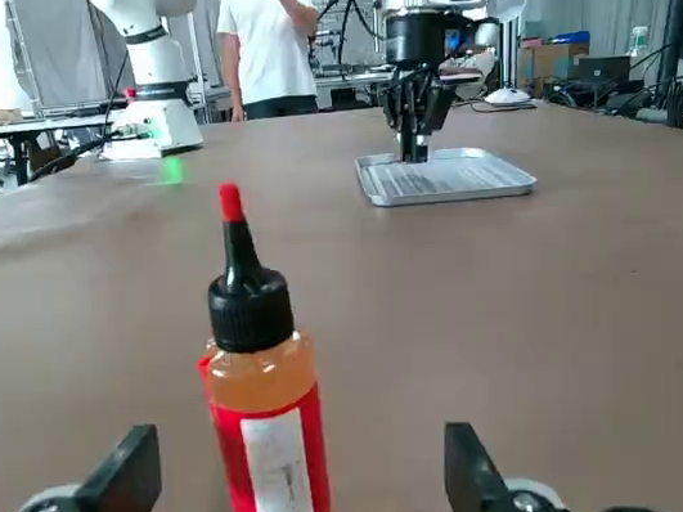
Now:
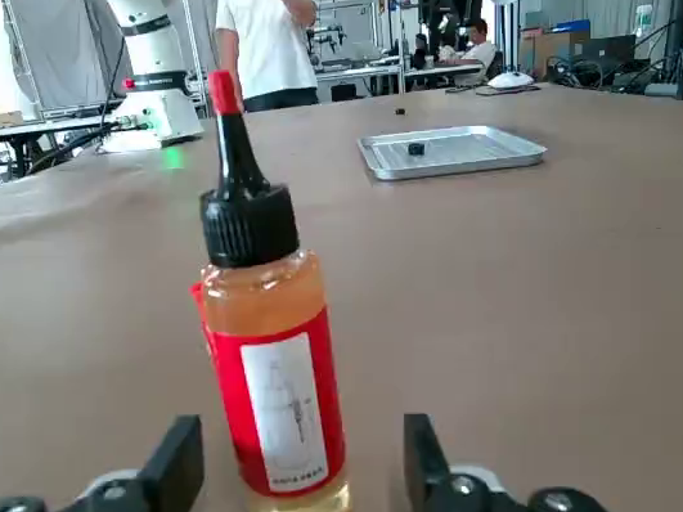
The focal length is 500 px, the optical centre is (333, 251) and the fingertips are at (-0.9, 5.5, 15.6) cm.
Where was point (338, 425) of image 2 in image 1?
[325, 479]
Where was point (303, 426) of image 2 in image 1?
[294, 488]
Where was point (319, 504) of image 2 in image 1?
out of view
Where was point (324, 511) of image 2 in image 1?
out of view
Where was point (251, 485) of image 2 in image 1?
out of view
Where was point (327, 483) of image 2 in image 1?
out of view
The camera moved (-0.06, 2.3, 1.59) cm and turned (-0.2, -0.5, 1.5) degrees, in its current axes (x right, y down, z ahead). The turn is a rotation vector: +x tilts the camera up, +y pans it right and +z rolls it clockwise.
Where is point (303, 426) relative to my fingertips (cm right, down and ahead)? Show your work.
Match in image 1: (294, 488)
Lens distortion: small
Without the rotation = (294, 488) rotated by (0.2, 0.5, -1.5) degrees = (305, 487)
Parallax in y = 487 - 426 = 61 px
Pixels from centre = 487 - 251 = 236 px
Depth = (focal length · move down - pixels from centre · move ahead) / parallax = (500 · 2.3 - 236 · 1.59) / 61 = (1150 - 375.24) / 61 = 774.76 / 61 = 12.7 cm
Right of the camera = (x - centre x) · depth / focal length = (303 - 333) · 12.7 / 500 = -0.8 cm
Down from the camera = (y - centre y) · depth / focal length = (426 - 251) · 12.7 / 500 = 4.4 cm
Offset = (right, down, depth) - fingertips = (-0.8, 4.4, 12.7) - (-0.9, 5.5, 15.6) = (0.1, -1.1, -2.9) cm
Is that point where the fingertips would close? maybe
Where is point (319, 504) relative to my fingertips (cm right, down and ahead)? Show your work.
Match in image 1: out of view, so can't triangulate
Depth by eye ≈ 13.8 cm
Right of the camera = (x - centre x) · depth / focal length = (319 - 333) · 13.8 / 500 = -0.4 cm
Down from the camera = (y - centre y) · depth / focal length = (504 - 251) · 13.8 / 500 = 7.0 cm
Offset = (right, down, depth) - fingertips = (-0.4, 7.0, 13.8) - (-0.9, 5.5, 15.6) = (0.5, 1.5, -1.8) cm
Is that point where the fingertips would close? maybe
